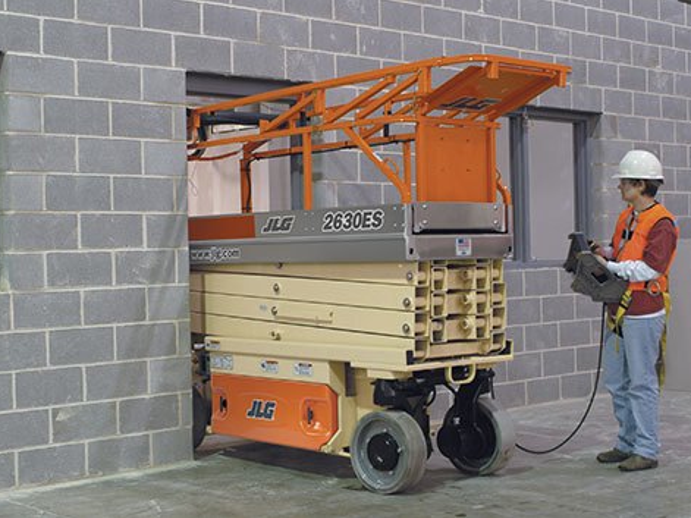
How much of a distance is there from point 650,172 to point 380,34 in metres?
2.73

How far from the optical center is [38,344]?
7.51 meters

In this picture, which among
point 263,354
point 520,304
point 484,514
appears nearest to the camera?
point 484,514

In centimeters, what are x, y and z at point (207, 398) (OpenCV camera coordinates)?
(-92, 93, 849)

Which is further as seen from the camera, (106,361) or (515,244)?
(515,244)

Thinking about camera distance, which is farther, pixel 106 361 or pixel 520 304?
pixel 520 304

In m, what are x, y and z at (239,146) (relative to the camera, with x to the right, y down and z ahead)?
(-0.87, -0.93, 10.52)

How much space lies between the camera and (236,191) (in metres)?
9.99

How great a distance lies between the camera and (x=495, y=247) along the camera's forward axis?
24.1ft

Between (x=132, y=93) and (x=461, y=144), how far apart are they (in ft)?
7.00

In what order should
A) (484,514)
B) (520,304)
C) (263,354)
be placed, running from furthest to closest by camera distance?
(520,304) → (263,354) → (484,514)

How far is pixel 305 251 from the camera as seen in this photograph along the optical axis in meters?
7.45

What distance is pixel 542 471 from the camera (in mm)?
7727

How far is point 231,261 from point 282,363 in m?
0.78

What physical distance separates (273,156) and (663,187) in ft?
15.9

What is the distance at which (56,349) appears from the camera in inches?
299

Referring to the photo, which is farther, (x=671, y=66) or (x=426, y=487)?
(x=671, y=66)

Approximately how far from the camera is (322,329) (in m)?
7.46

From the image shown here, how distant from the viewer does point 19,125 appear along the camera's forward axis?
7475mm

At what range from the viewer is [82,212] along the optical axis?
774cm

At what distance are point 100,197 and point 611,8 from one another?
18.6 ft

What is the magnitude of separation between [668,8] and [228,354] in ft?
20.7

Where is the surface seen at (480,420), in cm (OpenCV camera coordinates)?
(81, 97, 763)
